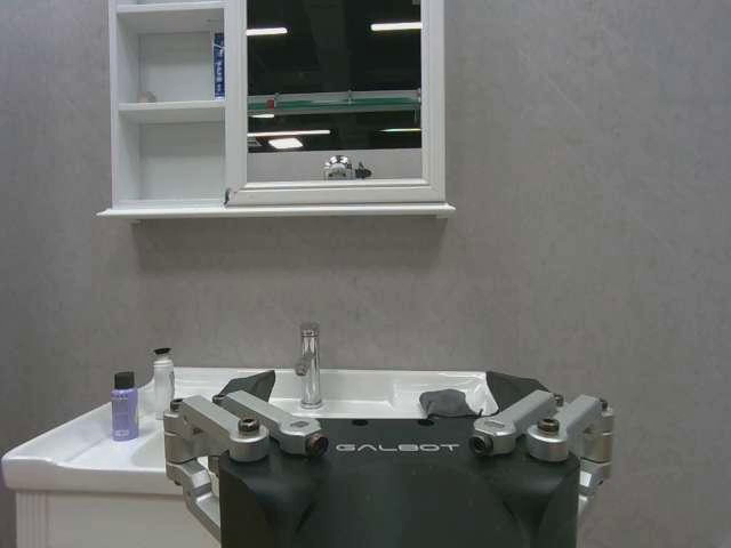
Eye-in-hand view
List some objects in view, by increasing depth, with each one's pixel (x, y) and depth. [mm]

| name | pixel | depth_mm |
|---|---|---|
| white sink | [80, 454] | 758 |
| purple bottle | [125, 394] | 818 |
| dark gray cloth | [446, 403] | 893 |
| chrome faucet | [307, 367] | 926 |
| white pump bottle | [163, 376] | 935 |
| white mirror cabinet | [222, 107] | 1008 |
| blue toothpaste box | [218, 47] | 1046 |

